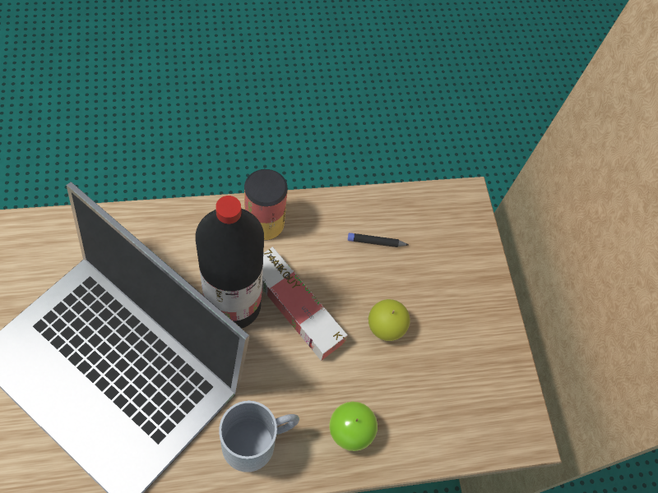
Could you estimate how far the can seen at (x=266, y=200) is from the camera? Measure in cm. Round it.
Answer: 108
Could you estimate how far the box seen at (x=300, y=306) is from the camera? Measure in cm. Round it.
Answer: 110
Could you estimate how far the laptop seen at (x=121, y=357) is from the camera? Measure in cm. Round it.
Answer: 106
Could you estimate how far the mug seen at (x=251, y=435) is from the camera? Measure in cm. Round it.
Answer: 104
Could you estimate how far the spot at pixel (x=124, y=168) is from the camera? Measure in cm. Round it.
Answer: 212
